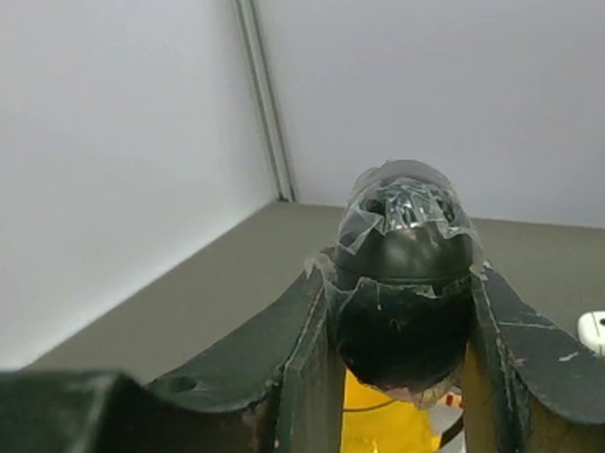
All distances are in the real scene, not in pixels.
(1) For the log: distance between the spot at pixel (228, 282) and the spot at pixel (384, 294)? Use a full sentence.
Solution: As the crow flies, the spot at pixel (228, 282) to the spot at pixel (384, 294) is 766 millimetres.
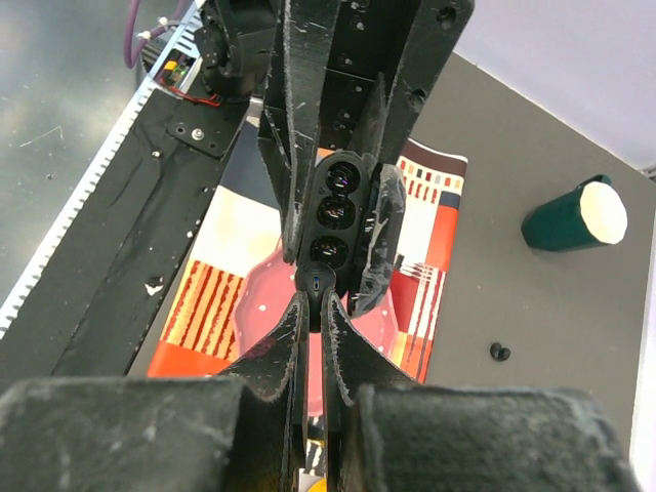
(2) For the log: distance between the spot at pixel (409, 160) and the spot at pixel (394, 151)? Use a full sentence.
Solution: As the crow flies, the spot at pixel (409, 160) to the spot at pixel (394, 151) is 408 millimetres.
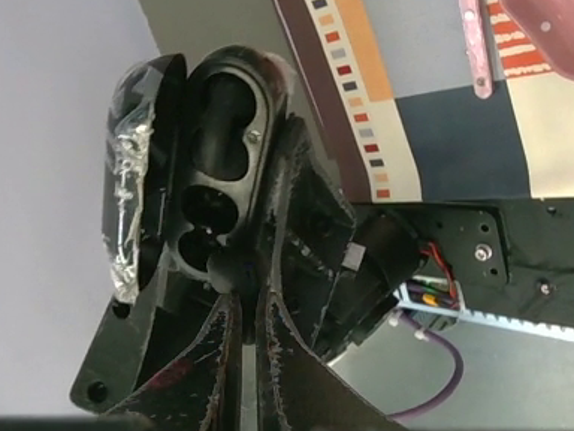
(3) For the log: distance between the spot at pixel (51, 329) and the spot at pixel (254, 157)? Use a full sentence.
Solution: As the crow flies, the spot at pixel (51, 329) to the spot at pixel (254, 157) is 562 millimetres.
